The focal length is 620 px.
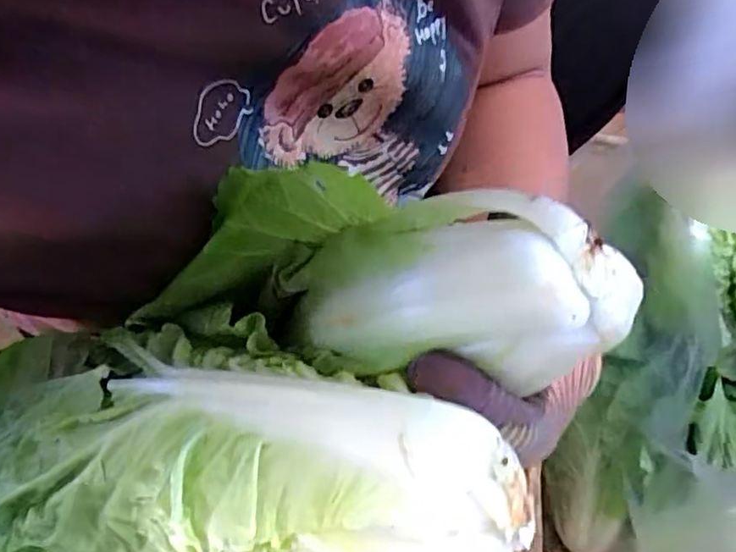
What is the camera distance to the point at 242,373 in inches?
7.80

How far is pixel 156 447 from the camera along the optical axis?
18.6 centimetres

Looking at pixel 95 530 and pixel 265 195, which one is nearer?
pixel 95 530

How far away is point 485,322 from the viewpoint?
0.627ft

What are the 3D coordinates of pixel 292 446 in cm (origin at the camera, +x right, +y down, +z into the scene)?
(-2.2, 4.9, 17.5)

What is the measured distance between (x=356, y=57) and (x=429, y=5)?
0.158ft

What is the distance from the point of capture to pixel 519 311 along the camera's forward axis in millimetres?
185

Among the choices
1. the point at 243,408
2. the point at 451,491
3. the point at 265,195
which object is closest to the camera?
the point at 451,491

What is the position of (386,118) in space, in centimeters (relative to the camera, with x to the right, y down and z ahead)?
(0.7, -7.1, 29.2)

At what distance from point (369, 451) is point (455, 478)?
0.023 meters

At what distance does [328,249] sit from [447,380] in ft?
0.219

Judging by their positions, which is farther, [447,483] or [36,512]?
[36,512]

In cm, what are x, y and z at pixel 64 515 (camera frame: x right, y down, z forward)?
(-10.3, 8.1, 19.7)

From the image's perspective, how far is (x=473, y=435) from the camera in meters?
0.174

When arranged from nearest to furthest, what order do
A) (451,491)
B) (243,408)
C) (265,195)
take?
(451,491)
(243,408)
(265,195)

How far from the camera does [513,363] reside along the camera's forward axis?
0.627ft

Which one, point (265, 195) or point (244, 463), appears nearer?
point (244, 463)

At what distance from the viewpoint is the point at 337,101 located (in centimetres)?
26.8

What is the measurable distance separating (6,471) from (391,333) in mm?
144

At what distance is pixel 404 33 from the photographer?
0.889 ft

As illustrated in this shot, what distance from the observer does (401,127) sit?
0.996 ft

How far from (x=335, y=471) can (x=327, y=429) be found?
0.043 feet

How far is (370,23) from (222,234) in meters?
0.100
